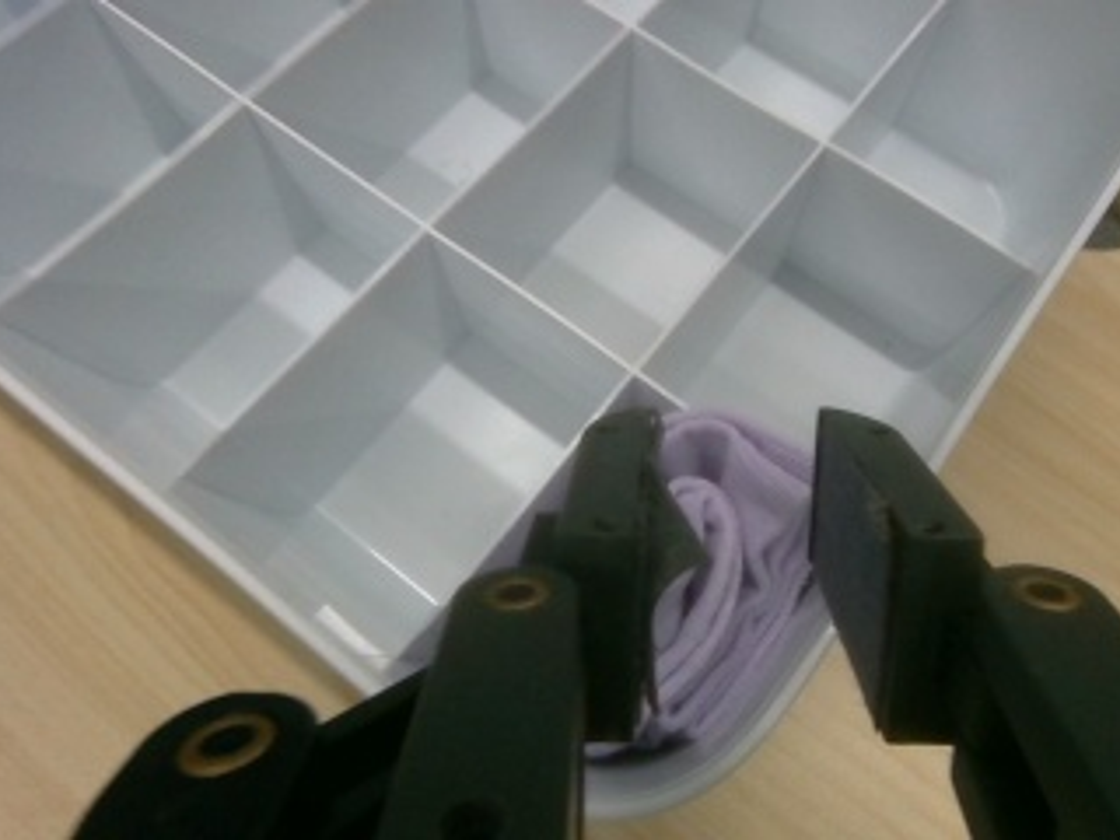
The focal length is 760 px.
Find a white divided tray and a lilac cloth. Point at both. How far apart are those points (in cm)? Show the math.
White divided tray: at (820, 250), depth ≈ 22.3 cm
Lilac cloth: at (733, 474), depth ≈ 15.3 cm
Difference in the image plane ≈ 6.8 cm
Depth difference = 22.3 - 15.3 = 7.0 cm
Straight-line distance = √(difference in the image plane² + depth difference²) = √(6.8² + 7.0²) = 9.8 cm
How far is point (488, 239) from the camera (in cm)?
20.5
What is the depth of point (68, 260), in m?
0.17
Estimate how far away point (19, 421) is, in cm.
21.9
